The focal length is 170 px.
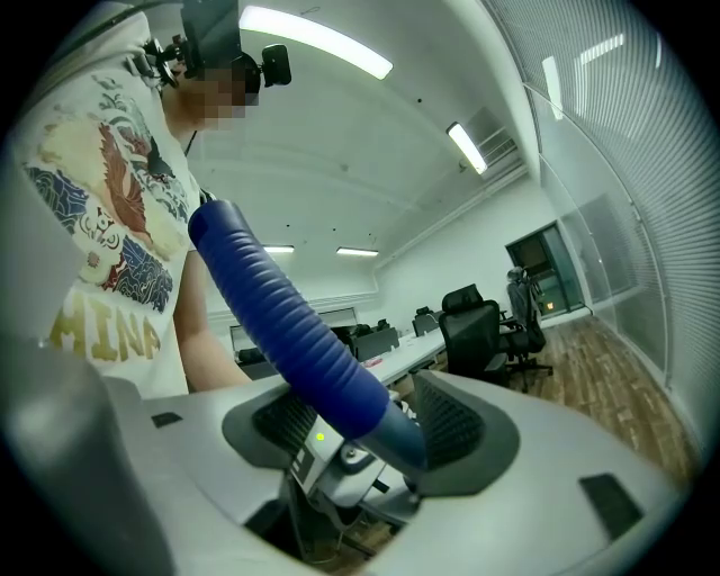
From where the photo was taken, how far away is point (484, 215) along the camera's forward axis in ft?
10.210

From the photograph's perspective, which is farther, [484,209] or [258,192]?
[484,209]

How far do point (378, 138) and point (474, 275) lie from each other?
3299 mm

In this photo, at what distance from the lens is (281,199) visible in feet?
8.736

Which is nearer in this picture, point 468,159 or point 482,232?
point 468,159

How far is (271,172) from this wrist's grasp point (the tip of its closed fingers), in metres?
3.078

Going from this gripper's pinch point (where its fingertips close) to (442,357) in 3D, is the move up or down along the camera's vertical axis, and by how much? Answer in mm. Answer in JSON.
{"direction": "down", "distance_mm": 1361}

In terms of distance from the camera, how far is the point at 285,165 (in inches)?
82.28

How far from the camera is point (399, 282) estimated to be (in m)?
5.097

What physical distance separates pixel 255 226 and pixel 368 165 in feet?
8.206

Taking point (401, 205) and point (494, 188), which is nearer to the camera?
point (494, 188)

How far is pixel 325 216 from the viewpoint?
348.3cm

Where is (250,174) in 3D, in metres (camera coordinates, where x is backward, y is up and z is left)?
(-1.980, 1.745, 1.731)

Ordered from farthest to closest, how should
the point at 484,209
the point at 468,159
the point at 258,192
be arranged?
1. the point at 484,209
2. the point at 258,192
3. the point at 468,159

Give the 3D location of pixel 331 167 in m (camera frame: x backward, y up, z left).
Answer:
(-2.366, 1.998, 0.546)

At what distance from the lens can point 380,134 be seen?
2.014 meters

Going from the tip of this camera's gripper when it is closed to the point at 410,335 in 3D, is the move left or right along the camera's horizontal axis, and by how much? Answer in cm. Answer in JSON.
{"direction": "right", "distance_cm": 69.8}

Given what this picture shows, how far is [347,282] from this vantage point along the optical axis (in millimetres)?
5202

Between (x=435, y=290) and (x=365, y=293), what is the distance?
222.7 centimetres

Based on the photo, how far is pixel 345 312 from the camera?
5423mm

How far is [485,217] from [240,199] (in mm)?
4839

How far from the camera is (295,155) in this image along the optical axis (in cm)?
199.5

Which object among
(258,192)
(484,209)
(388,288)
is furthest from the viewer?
(388,288)

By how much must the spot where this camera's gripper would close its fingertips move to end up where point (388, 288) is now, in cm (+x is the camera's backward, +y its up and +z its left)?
(-533.2, 11.2, -77.1)

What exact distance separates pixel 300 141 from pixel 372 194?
171.6cm

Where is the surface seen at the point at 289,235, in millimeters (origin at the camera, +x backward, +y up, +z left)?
(-3696, 1288, 1771)

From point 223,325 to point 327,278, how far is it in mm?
3023
